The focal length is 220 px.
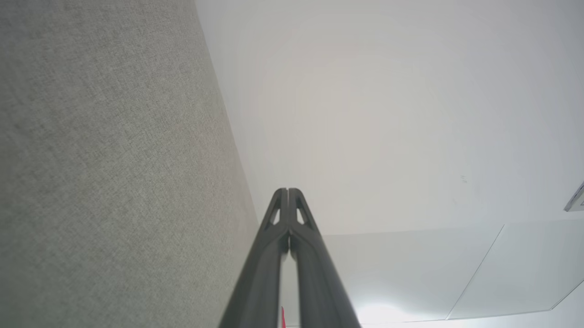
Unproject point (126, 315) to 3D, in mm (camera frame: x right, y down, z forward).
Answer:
(-124, 118, 164)

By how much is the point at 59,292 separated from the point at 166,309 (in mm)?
105

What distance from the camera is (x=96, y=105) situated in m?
0.151

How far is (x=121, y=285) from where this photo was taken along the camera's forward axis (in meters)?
0.161

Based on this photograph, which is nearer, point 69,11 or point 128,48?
point 69,11

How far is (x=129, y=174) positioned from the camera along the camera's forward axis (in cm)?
17.5

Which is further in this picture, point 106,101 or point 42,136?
point 106,101

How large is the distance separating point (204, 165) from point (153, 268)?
138 mm

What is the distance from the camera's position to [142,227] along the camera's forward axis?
0.600ft

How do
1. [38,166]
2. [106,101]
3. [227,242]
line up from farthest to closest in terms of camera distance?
[227,242] > [106,101] > [38,166]

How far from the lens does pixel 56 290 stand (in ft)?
0.397

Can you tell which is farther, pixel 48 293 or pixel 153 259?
pixel 153 259

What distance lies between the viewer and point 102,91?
0.513ft

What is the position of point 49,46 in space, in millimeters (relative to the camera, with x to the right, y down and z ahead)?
(-141, -67, 123)

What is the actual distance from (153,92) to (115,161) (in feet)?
0.261

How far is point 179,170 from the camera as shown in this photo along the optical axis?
0.240 meters

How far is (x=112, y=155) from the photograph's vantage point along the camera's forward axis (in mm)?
161

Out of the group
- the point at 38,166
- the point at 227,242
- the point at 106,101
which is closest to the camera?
the point at 38,166

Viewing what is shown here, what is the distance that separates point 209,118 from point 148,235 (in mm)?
194

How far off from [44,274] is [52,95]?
102mm

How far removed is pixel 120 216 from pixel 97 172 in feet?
0.122

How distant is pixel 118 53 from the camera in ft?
0.565

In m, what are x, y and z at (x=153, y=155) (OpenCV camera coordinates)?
(-0.123, -0.003, 0.201)
